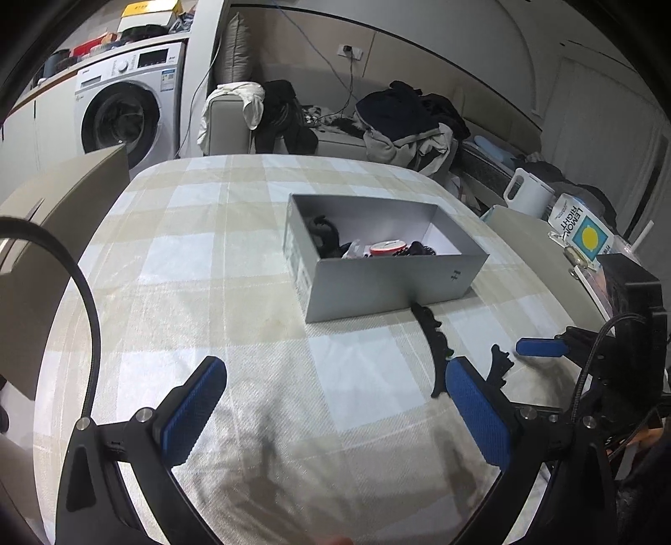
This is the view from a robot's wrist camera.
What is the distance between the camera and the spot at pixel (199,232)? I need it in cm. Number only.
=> 25.9
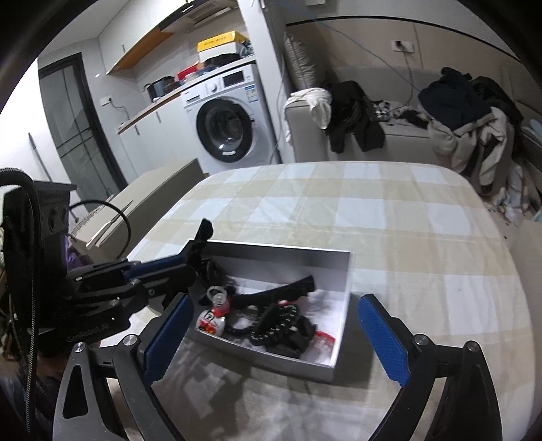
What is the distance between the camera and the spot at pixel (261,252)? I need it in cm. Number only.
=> 20.5
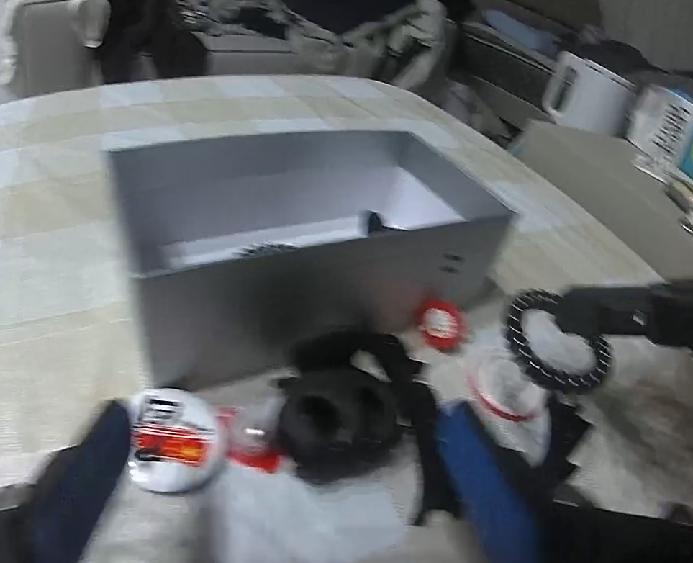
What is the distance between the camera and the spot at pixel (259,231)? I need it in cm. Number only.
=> 25.6
